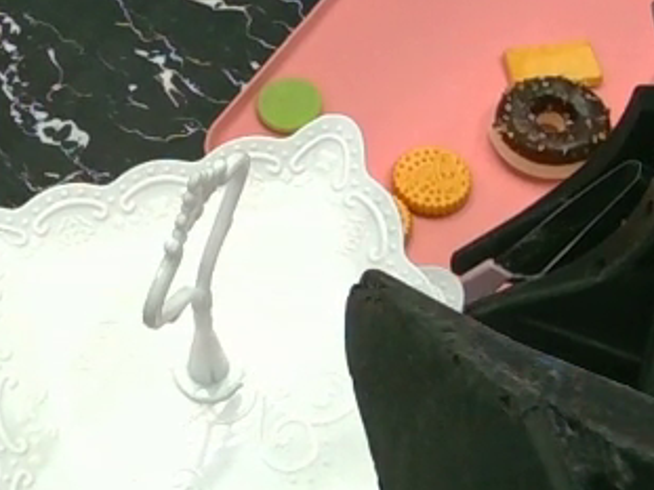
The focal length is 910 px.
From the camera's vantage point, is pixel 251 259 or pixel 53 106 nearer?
pixel 251 259

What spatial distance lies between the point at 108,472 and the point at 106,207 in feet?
0.287

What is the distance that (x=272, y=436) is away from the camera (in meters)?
0.282

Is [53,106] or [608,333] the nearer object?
[608,333]

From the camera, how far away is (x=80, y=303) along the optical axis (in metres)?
0.293

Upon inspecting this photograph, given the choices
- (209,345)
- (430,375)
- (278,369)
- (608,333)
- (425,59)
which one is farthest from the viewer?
(425,59)

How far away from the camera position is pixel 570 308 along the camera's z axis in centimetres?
40.4

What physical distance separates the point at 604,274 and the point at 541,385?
0.974 ft

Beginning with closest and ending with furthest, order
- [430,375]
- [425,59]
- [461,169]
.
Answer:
[430,375]
[461,169]
[425,59]

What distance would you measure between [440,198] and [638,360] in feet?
0.703

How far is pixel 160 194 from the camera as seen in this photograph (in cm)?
30.7

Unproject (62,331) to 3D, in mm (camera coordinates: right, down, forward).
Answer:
(-85, 29, 288)

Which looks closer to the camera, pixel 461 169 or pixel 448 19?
pixel 461 169

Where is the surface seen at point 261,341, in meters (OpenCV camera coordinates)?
(-0.021, 0.031, 0.297)

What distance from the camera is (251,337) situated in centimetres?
29.8

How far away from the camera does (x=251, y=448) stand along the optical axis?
0.921 ft

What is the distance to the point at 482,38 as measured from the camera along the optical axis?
2.213ft

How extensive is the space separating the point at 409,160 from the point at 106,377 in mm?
364

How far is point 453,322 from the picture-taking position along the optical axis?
0.123m

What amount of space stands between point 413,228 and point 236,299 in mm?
313

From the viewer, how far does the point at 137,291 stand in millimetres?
297

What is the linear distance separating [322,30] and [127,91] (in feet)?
0.490

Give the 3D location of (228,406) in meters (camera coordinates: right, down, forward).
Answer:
(-0.031, 0.050, 0.287)
